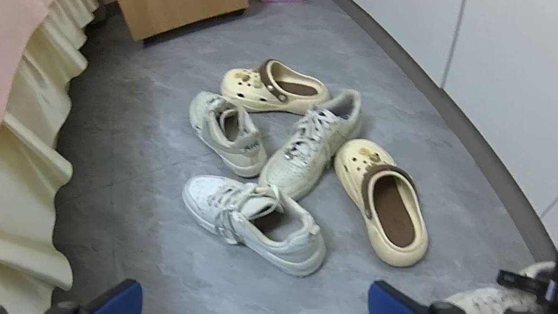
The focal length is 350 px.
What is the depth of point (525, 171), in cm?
48.9
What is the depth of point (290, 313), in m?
0.56
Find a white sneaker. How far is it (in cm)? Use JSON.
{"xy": [254, 215], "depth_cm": 53.9}
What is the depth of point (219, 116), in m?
0.68
